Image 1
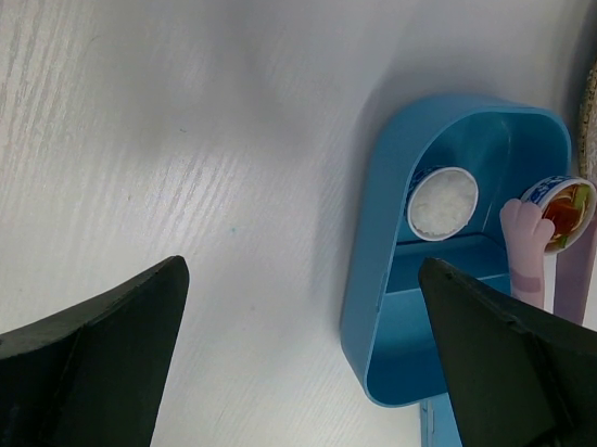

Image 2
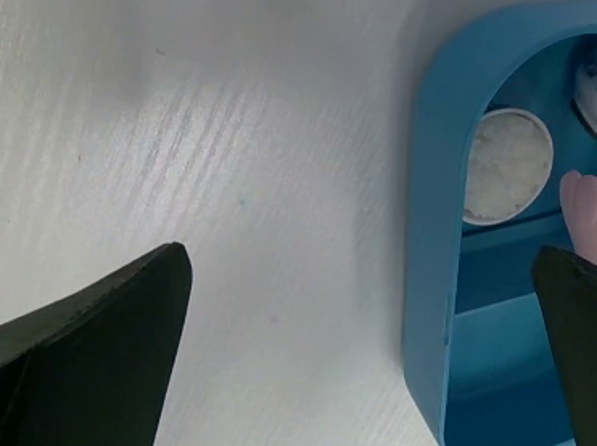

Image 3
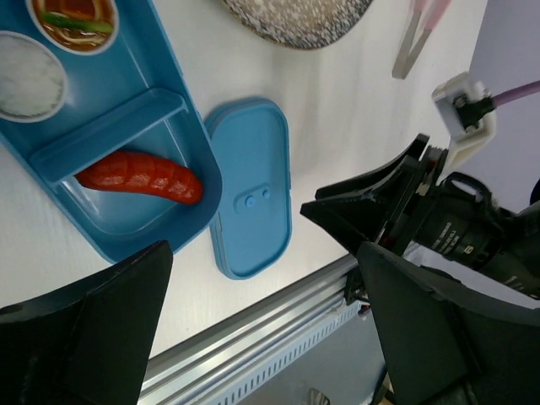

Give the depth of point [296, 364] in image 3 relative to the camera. 52.9 centimeters
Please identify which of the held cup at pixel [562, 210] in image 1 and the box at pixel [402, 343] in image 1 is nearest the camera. the held cup
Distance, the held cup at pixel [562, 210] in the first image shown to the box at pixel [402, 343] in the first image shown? 14.0 centimeters
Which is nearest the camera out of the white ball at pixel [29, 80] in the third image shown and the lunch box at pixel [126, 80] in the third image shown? the white ball
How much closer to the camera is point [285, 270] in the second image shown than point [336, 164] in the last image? 19.8 centimeters
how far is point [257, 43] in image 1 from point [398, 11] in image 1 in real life 6.9 centimeters
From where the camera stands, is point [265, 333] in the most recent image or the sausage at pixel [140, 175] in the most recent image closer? the sausage at pixel [140, 175] in the most recent image
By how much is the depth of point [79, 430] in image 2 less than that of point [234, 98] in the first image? 8.6 centimeters
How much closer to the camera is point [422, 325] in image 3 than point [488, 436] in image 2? 18.1 centimeters
